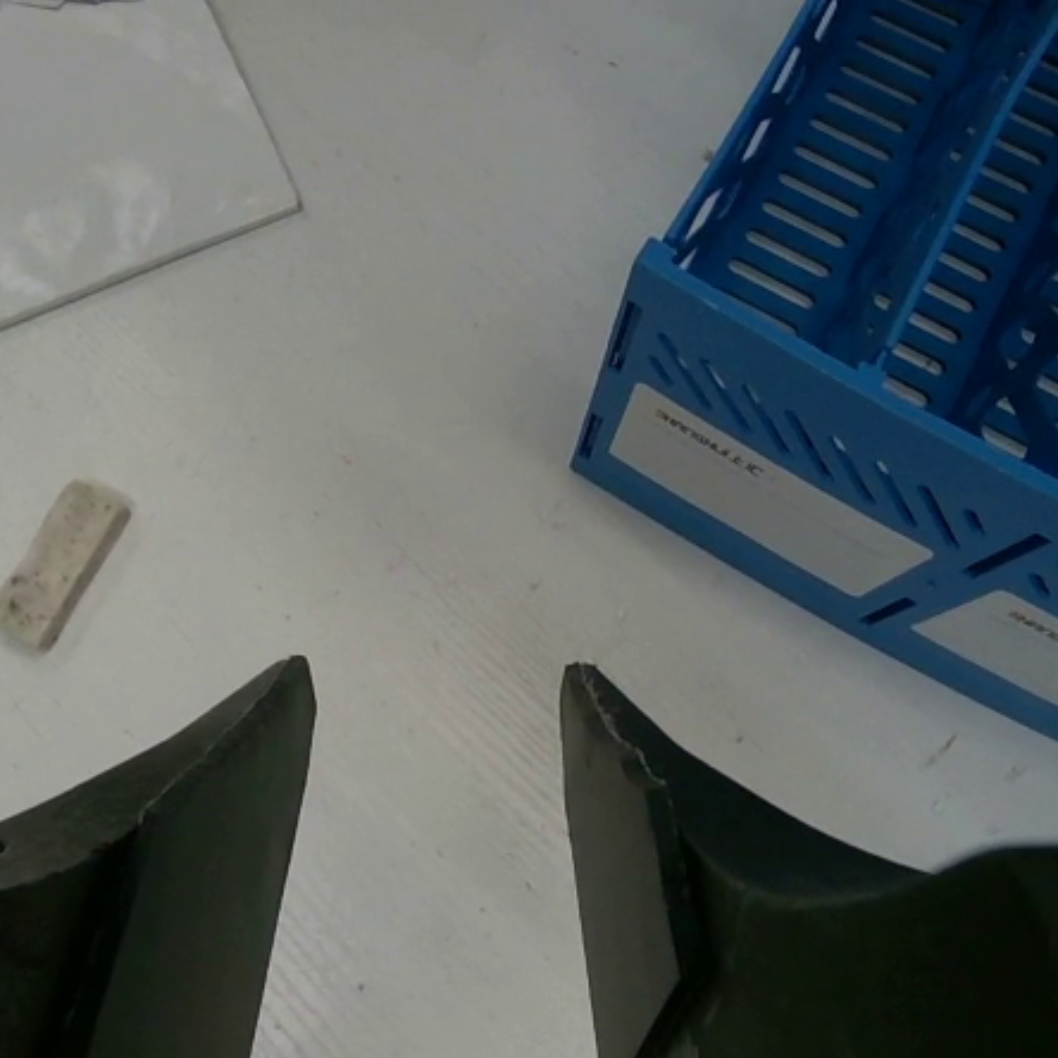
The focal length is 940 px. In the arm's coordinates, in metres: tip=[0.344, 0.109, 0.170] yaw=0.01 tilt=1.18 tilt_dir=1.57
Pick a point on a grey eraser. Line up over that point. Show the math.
Grey eraser: at (58, 565)
Spot straight below the gripper: (441, 776)
Offset right in the picture: about -0.124 m
Offset up in the picture: about 0.064 m
Picture right, in the arm's axes = (cos(yaw), sin(yaw)) = (cos(0.01), sin(0.01)) = (1.000, 0.010)
Picture up, in the arm's axes = (-sin(yaw), cos(yaw)) = (-0.010, 1.000)
Move = offset right * picture right + offset up * picture up = -0.124 * (1.000, 0.010) + 0.064 * (-0.010, 1.000) = (-0.125, 0.063) m
New position = tip + move = (0.344, 0.109) + (-0.125, 0.063) = (0.219, 0.172) m
Length of the move = sqrt((-0.125)^2 + 0.063^2) = 0.140 m
Lined up already (within 0.02 m)? 0.140 >= 0.02, so no
